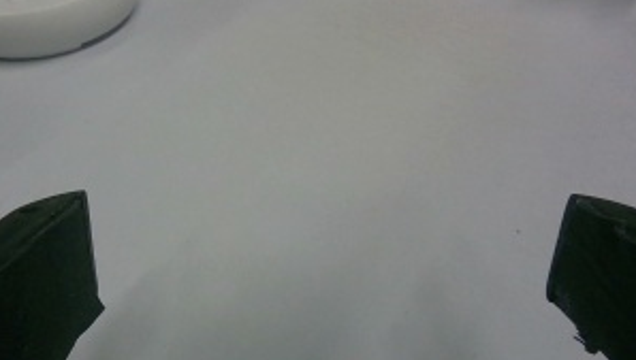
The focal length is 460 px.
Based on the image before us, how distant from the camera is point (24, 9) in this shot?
23.5cm

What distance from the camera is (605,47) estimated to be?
274mm

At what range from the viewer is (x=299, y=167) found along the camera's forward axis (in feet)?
0.65

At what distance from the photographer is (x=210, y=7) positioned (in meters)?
0.30

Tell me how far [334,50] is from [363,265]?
0.14 m

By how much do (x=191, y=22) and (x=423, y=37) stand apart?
141mm

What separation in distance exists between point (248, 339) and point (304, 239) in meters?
0.04

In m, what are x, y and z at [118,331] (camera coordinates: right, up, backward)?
(-0.065, -0.049, -0.144)

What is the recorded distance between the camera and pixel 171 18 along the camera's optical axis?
287mm

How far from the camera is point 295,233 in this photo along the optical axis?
0.17 m

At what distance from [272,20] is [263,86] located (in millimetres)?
70

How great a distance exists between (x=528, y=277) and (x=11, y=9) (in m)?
0.28

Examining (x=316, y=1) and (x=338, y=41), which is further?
(x=316, y=1)

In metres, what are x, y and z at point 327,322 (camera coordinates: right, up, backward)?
(0.003, -0.047, -0.150)

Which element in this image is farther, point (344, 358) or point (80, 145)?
point (80, 145)

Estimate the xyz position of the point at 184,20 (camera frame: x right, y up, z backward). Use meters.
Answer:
(-0.084, 0.101, -0.285)

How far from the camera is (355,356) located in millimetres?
143

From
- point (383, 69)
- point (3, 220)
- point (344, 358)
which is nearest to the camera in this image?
point (3, 220)

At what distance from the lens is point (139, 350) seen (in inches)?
5.50

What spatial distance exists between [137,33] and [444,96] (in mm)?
182

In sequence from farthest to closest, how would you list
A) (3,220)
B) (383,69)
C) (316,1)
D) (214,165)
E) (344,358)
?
(316,1) → (383,69) → (214,165) → (344,358) → (3,220)

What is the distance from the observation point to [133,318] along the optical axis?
14.7 centimetres
